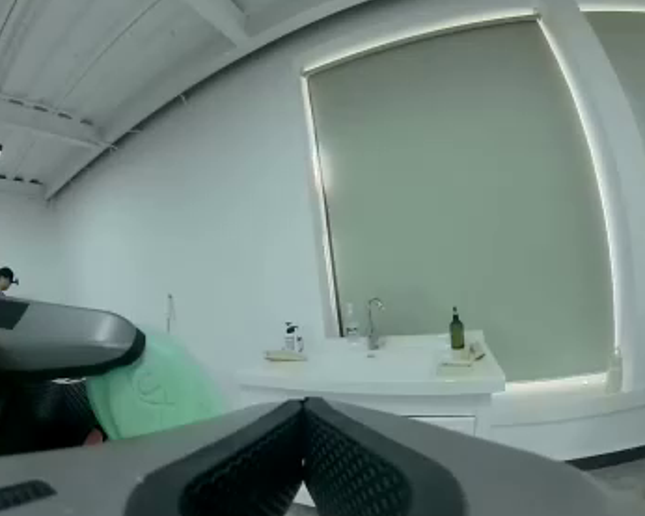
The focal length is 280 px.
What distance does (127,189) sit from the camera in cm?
231.2

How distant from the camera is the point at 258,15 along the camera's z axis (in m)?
1.509

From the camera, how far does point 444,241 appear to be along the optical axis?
1.449 m

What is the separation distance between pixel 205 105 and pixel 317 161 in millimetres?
1043

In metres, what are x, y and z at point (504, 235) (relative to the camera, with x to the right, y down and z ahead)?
(0.937, -0.121, 1.330)

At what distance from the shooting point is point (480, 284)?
1378 mm

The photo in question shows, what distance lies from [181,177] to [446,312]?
205.0cm

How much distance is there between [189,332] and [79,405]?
206.1cm

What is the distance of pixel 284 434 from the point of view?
0.087 metres

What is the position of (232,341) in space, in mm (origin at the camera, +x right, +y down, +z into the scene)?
(-598, 557, 1764)

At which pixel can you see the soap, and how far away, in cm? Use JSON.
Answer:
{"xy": [155, 384], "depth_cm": 11.1}

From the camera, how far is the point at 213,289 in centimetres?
183.4

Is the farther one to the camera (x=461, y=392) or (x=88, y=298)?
(x=88, y=298)

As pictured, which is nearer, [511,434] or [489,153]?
[511,434]

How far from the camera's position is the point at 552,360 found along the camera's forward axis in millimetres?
1211

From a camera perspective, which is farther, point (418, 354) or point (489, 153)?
point (489, 153)

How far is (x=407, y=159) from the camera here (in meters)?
1.525

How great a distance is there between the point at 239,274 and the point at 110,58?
1.975 m
